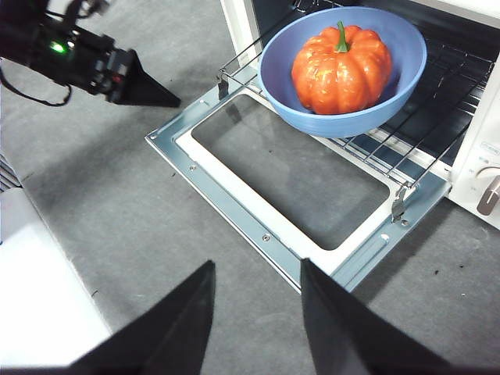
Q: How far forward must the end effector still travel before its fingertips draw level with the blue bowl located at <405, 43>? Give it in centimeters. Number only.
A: 20.5
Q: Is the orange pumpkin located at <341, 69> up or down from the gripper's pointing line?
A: up
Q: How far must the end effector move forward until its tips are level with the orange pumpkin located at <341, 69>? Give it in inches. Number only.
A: 7.5
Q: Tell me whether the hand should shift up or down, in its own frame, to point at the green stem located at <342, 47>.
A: up
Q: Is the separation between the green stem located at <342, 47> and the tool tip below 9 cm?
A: Nope.
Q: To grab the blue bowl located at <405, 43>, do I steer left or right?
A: right
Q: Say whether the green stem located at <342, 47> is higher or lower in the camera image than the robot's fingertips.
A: Higher.
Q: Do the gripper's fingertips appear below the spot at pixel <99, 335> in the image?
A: Nope.
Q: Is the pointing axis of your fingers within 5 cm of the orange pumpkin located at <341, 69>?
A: Nope.
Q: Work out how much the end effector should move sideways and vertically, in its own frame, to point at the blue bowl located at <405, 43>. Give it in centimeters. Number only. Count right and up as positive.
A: 12.0, 7.6
